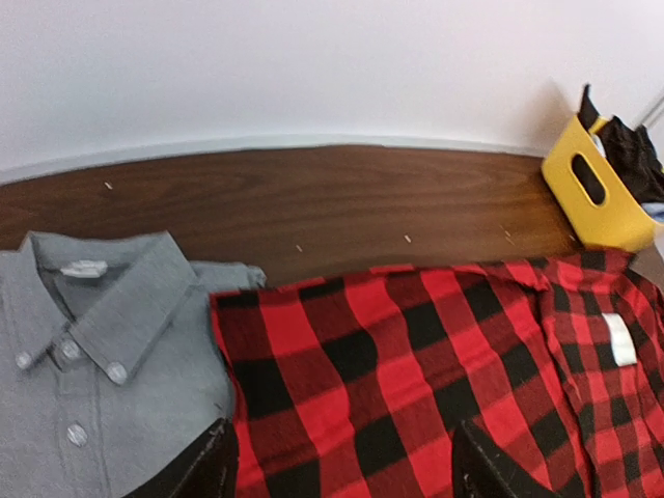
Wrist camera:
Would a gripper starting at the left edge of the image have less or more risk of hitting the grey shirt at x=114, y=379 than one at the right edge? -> more
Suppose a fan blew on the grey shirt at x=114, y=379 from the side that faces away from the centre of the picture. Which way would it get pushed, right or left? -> right
